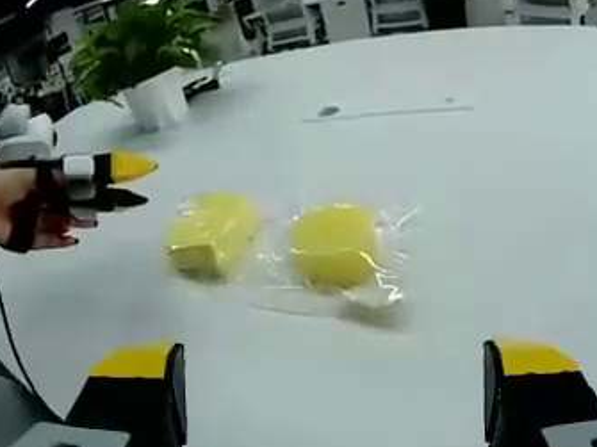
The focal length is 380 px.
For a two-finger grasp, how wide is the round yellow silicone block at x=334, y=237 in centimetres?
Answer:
7.4
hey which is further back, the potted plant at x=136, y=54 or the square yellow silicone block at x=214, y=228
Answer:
potted plant
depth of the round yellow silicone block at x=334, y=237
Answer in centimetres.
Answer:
31.9
